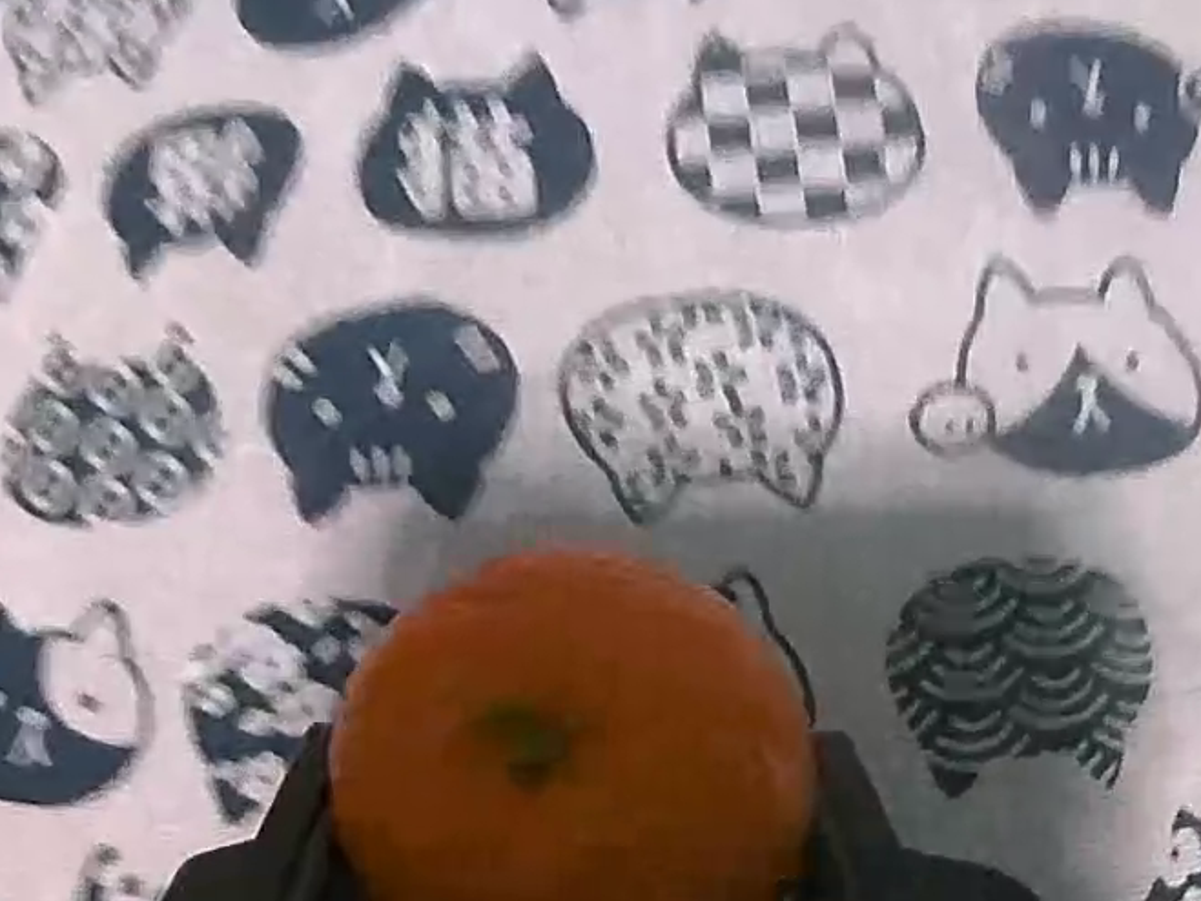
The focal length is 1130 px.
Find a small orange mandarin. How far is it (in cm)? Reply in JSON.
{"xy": [567, 761], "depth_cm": 8.8}
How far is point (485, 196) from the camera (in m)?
0.18
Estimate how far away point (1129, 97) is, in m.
0.17
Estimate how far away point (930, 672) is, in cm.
15.2
